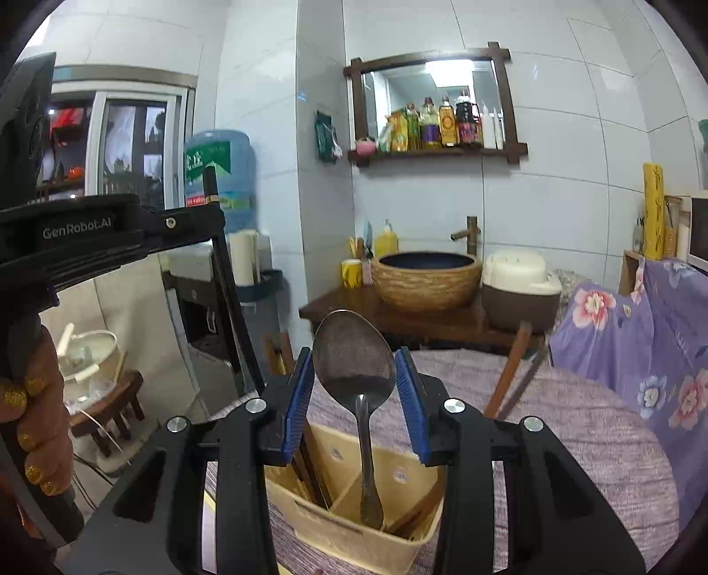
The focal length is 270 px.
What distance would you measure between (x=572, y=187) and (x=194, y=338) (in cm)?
167.2

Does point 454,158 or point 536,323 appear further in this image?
point 454,158

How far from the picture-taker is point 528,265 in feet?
1.920

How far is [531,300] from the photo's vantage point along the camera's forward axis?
566mm

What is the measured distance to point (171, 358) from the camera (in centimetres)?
92.5

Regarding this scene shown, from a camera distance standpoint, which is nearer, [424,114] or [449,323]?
[449,323]

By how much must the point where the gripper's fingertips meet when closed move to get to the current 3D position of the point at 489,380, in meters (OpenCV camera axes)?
(0.258, 0.147, 0.327)

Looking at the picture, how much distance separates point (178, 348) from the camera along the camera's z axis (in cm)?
96.4

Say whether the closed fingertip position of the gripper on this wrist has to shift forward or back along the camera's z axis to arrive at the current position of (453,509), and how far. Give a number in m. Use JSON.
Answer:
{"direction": "back", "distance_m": 0.086}

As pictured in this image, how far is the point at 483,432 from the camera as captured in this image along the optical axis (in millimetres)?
65

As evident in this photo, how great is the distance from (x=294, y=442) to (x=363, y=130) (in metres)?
1.266

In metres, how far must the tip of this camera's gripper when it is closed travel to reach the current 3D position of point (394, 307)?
0.735

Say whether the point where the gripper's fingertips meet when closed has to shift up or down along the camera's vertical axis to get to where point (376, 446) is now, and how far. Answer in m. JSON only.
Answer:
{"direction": "down", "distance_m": 0.088}

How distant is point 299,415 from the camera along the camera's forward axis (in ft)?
0.288

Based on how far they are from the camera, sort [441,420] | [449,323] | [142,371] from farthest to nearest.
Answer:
[142,371] > [449,323] > [441,420]

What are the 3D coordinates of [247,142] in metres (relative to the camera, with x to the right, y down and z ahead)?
(-0.397, -0.528, 0.848)

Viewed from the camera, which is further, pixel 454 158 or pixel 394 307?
pixel 454 158

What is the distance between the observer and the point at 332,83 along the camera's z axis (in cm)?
96.1

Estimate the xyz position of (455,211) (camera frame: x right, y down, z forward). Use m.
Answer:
(0.414, -0.307, 1.043)

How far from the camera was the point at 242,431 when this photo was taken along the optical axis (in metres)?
0.067

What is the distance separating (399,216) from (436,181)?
8.88 inches

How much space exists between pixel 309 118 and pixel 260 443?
1.058 meters

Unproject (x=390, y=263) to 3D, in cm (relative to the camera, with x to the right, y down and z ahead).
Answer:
(13.1, -8.2, 100.9)

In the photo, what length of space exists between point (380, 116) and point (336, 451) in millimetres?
1264

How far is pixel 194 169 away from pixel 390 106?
86.6 cm

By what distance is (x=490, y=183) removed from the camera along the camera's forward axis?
94.5 cm

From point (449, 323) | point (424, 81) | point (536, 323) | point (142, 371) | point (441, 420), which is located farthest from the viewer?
point (424, 81)
